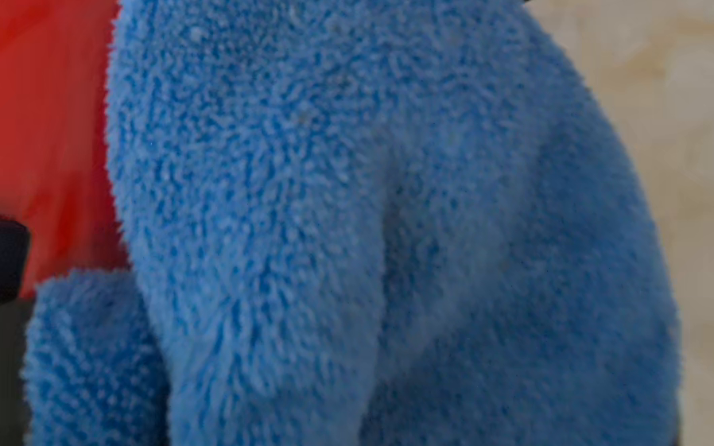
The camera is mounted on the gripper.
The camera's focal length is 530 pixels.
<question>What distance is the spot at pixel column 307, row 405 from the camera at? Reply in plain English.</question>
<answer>It's about 67mm away.</answer>
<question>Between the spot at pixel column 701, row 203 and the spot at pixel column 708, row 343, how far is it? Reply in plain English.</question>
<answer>Somewhere around 43mm.</answer>
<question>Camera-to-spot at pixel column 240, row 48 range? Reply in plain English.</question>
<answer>I'd estimate 69mm.</answer>
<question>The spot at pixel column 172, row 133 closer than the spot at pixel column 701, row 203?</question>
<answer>yes</answer>
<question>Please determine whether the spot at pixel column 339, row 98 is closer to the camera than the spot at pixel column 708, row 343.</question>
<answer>yes</answer>
